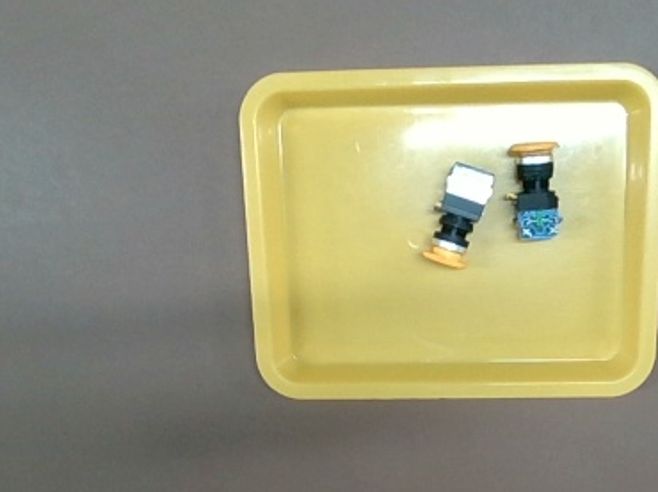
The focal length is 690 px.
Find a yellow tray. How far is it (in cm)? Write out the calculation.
Location: (353, 151)
Edges: (452, 68), (458, 397)
Apparent size = √((458 - 452)² + (397 - 68)²) = 329 px
True size ≈ 26.2 cm
Distance = focal length × true size / apparent size = 690 × 26.2 / 329 = 54.9 cm
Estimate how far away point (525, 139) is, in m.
0.554
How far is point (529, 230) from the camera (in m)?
0.545
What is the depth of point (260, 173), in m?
0.552
